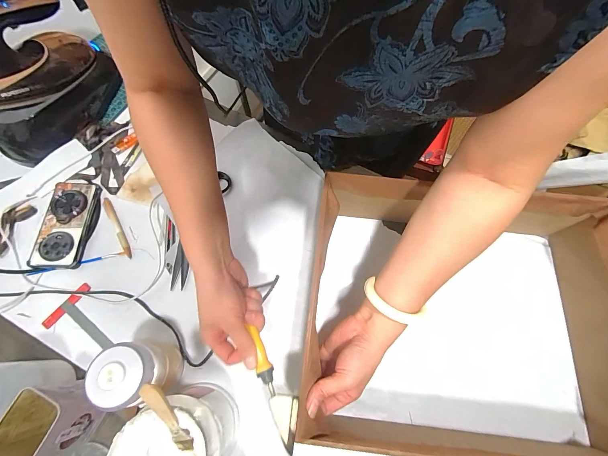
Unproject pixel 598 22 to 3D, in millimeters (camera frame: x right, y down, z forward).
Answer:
(154, -108, 150)

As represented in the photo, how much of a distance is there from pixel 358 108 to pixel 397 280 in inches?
7.83

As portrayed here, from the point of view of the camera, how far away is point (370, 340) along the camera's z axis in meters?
0.344

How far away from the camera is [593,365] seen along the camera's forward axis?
0.436 m

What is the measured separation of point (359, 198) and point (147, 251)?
400 millimetres

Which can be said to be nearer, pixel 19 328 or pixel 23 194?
pixel 19 328

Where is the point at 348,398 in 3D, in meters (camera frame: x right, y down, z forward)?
(0.056, 0.214, 0.360)

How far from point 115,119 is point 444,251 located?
724 mm

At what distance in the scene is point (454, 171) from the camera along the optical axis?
31.6 cm

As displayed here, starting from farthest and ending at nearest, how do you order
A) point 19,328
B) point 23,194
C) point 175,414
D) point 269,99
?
1. point 23,194
2. point 19,328
3. point 175,414
4. point 269,99

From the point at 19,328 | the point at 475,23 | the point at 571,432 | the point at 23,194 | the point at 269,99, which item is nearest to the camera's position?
the point at 475,23

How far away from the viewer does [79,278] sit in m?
0.517

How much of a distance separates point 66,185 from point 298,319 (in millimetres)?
525

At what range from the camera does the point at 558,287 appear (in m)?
0.508

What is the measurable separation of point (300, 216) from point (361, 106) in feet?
1.045

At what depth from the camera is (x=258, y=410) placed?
450 mm

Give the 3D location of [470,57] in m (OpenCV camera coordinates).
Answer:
(0.109, -0.111, 0.188)

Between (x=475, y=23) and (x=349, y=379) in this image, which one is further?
(x=349, y=379)

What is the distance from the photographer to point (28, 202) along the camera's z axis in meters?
0.577

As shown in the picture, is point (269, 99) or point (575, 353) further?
point (575, 353)

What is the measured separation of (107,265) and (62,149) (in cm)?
28.8

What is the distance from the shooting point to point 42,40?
57.1 centimetres

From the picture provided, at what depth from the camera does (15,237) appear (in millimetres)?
556
